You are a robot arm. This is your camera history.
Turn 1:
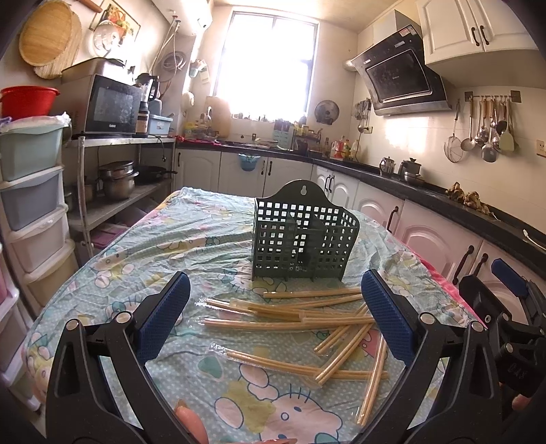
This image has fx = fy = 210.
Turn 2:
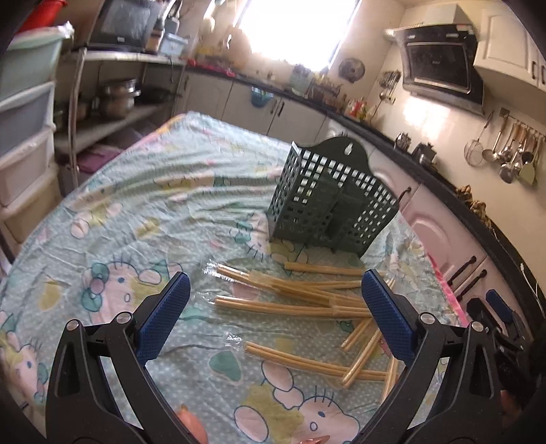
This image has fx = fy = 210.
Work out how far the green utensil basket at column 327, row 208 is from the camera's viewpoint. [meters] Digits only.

0.273

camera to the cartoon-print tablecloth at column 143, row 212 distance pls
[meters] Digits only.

0.241

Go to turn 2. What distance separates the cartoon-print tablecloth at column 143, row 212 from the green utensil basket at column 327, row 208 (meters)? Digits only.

0.245

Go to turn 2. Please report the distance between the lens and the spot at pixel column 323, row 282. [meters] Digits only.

0.254

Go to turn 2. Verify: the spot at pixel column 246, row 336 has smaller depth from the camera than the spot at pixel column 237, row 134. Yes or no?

Yes.

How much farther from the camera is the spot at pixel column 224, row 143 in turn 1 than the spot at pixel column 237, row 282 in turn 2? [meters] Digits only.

1.827

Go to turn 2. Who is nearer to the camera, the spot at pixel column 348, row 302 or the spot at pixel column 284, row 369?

spot at pixel column 284, row 369

